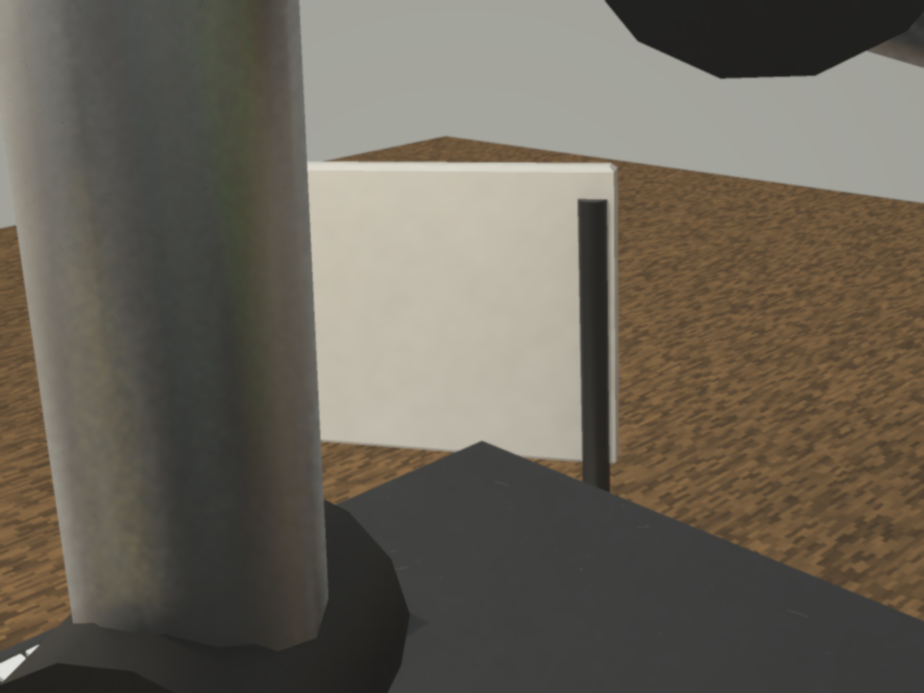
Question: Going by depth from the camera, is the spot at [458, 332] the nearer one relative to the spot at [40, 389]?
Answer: No

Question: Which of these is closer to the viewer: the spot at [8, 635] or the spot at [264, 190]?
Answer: spot at [264, 190]

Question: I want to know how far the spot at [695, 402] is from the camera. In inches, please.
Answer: 104.7

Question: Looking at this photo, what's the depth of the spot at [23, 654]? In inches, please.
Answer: 23.7

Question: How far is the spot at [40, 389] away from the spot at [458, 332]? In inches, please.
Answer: 35.0

